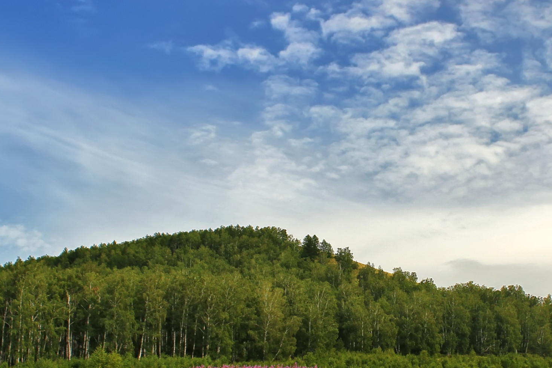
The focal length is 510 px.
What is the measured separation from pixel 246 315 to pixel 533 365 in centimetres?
4044

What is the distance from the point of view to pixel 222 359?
56.4 metres

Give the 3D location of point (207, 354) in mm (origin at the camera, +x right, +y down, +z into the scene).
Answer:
(-8708, 22856, 67471)

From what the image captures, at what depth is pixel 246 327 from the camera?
72375mm

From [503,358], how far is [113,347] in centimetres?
4956

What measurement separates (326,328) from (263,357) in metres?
11.4

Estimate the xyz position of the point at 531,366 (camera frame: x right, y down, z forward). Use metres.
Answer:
(22.99, 16.44, 41.50)

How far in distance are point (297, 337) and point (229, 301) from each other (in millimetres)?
11955

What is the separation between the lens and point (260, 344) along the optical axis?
67137mm

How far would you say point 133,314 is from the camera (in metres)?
72.8

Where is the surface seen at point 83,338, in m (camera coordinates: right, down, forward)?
(-26.96, 22.66, 76.39)

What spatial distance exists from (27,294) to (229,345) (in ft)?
83.9

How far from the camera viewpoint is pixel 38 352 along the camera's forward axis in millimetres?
69383

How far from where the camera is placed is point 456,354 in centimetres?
6751

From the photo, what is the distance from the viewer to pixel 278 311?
6851cm

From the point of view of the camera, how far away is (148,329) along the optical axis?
72.7m

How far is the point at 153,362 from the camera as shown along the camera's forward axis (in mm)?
41681
